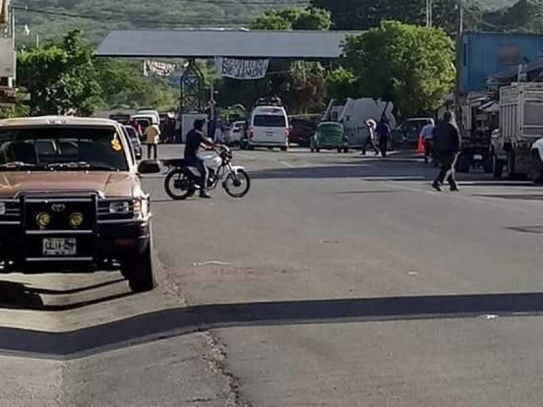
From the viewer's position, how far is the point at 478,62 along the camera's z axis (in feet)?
196

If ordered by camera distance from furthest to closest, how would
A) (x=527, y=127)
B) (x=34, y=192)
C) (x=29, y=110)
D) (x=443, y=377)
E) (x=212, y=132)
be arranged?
(x=212, y=132) → (x=29, y=110) → (x=527, y=127) → (x=34, y=192) → (x=443, y=377)

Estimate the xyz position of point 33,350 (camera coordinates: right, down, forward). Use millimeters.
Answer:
(-2019, 1247, 11547)

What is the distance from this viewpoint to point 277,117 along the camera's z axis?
63.5 meters

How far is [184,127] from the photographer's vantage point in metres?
72.8

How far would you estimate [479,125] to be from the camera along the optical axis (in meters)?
49.3

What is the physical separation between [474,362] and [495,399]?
1208mm

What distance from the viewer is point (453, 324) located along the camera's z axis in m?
11.7

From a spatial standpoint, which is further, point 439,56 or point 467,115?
point 439,56

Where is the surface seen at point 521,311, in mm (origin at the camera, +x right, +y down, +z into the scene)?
(2276, 979, 12383)

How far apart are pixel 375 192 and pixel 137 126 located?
33146mm

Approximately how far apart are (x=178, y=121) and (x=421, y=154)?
79.0 ft

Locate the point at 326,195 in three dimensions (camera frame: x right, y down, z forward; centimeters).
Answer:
(120, -17, 2983)

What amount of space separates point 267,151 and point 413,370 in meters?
53.1

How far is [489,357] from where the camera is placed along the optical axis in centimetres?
1023

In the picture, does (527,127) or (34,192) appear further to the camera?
(527,127)

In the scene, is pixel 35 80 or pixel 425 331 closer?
pixel 425 331

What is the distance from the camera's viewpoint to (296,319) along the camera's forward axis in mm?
12211

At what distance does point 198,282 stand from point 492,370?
579 centimetres

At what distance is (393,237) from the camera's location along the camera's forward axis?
64.5 ft

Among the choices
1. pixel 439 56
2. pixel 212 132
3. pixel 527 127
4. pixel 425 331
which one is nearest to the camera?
pixel 425 331

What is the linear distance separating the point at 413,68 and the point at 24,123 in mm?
58671

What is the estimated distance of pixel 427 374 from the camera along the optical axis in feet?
31.8
